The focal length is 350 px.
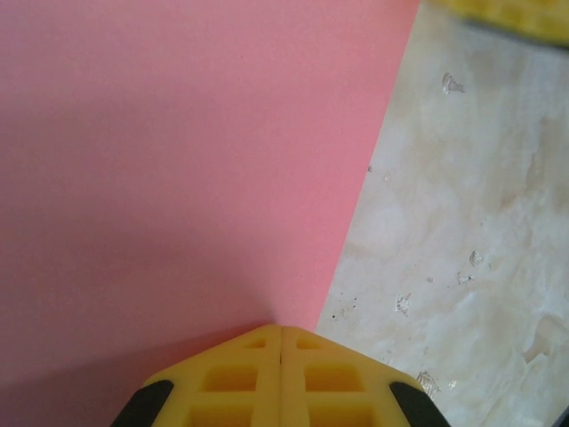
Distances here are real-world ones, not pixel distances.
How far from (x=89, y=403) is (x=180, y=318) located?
0.025 metres

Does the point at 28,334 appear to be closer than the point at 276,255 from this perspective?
Yes

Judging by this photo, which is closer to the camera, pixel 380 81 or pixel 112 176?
pixel 112 176

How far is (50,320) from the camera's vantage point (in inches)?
2.64

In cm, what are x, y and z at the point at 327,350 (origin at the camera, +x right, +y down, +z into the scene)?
(1.1, 2.9, 7.7)

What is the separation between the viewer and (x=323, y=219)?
3.87 inches

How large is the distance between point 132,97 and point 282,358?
0.199ft

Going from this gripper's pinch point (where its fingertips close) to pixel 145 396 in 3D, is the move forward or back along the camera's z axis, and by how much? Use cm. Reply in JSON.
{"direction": "back", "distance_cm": 3.5}

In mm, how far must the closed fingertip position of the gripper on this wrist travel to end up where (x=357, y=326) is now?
30

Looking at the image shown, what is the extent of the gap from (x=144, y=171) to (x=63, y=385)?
47 millimetres

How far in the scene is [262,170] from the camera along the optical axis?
8.6 cm

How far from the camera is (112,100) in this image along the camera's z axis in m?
0.067

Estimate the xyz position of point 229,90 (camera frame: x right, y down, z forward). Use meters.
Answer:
(-0.011, -0.028, 0.079)

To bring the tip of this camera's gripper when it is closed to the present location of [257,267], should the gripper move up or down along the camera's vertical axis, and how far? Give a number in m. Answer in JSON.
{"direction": "up", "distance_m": 0.021}

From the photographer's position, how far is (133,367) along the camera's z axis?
0.077m

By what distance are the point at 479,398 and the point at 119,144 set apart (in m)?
0.187

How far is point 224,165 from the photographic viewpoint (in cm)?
8.1

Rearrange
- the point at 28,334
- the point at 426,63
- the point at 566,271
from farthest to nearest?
the point at 566,271
the point at 426,63
the point at 28,334

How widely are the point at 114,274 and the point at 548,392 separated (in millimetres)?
263

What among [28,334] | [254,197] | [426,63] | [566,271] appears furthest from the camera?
[566,271]

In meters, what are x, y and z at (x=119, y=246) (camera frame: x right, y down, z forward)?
(-0.033, 0.006, 0.072)

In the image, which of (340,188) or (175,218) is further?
(340,188)

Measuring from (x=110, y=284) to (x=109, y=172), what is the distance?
0.023 m

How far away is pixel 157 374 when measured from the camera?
6.7 cm

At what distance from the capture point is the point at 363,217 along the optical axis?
106 millimetres

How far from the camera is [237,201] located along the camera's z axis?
8.4cm

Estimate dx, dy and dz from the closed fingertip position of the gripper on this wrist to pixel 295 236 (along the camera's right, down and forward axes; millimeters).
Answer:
(4, -29, 0)
